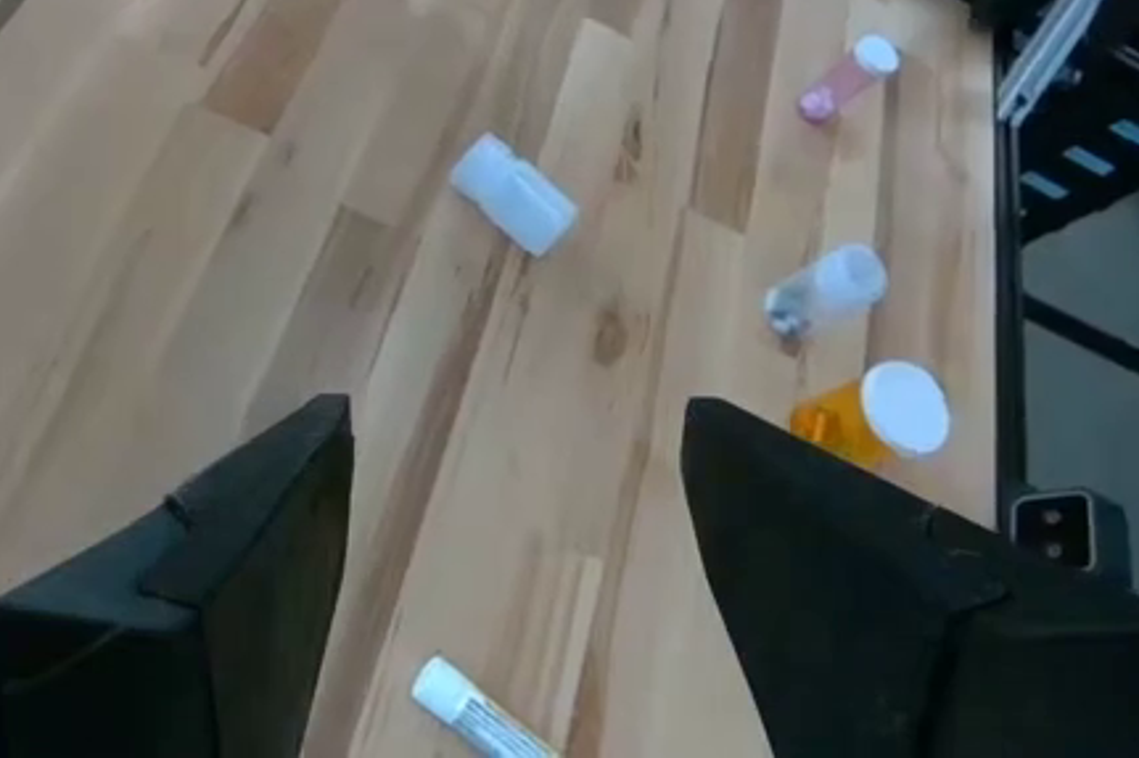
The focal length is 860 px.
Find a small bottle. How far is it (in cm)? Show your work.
Pixel: (836, 286)
Endpoints: (769, 320), (882, 264)
Span in the image = sqrt((882 - 769)^2 + (320 - 264)^2) = 126 px
Real span: about 6.8 cm
Depth = focal length * real span / span in the image = 860 * 6.8 / 126 = 46.4 cm
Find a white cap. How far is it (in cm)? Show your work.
Pixel: (907, 410)
Endpoints: (890, 362), (921, 455)
Span in the image = sqrt((921 - 890)^2 + (455 - 362)^2) = 98 px
Real span: about 4.5 cm
Depth = focal length * real span / span in the image = 860 * 4.5 / 98 = 39.5 cm
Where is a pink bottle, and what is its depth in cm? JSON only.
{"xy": [865, 67], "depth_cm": 50.6}
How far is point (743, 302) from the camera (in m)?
0.480
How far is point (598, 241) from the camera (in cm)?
46.3
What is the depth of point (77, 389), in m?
0.351
